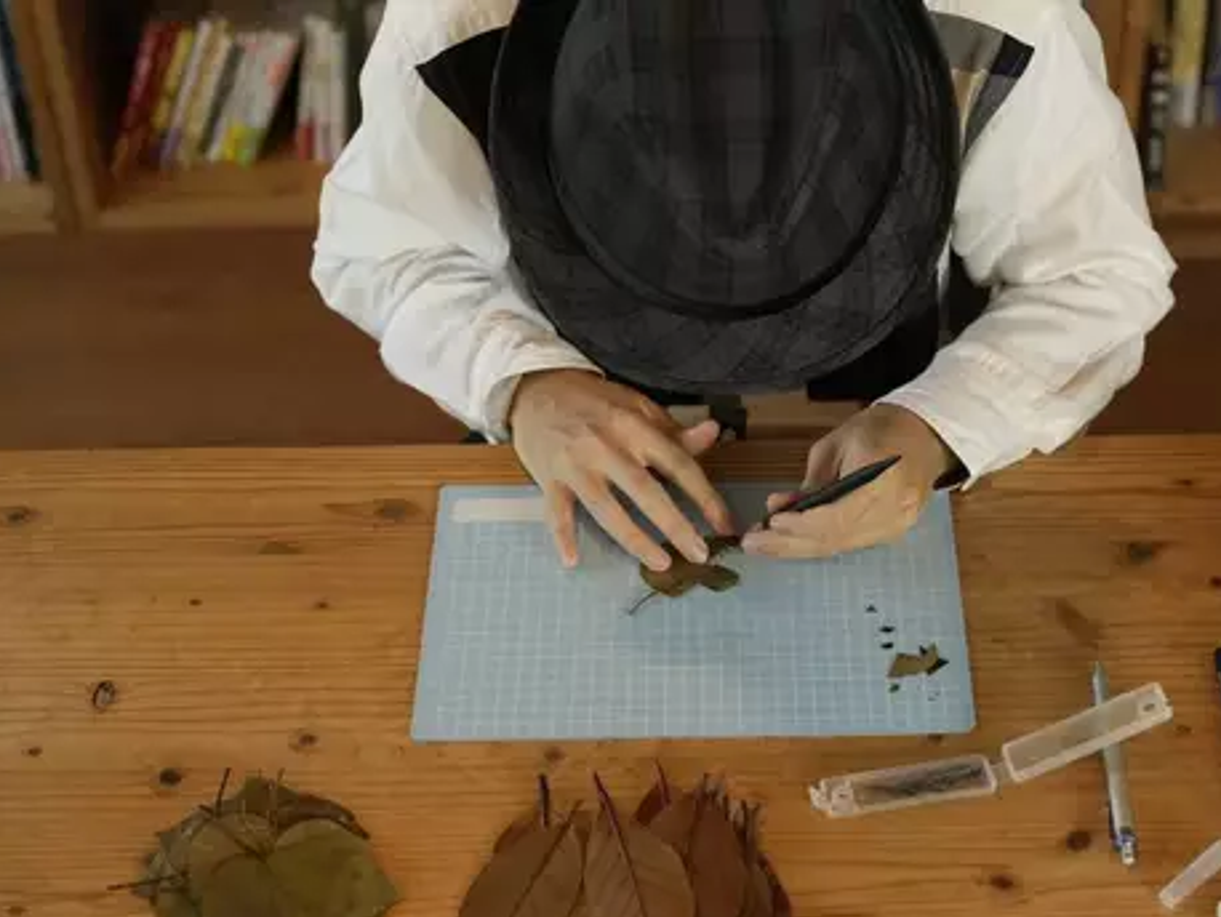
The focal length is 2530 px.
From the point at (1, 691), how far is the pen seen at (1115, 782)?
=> About 2.0 feet
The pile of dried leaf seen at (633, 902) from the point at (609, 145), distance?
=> About 1.3 feet
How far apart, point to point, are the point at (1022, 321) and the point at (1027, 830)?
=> About 1.1 feet
